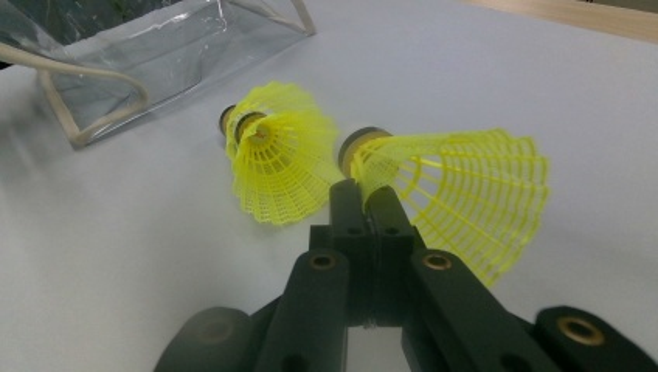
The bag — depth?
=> 38.7 centimetres
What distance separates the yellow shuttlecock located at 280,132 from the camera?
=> 21.1 centimetres
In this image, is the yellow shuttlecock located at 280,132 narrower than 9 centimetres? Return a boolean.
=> True
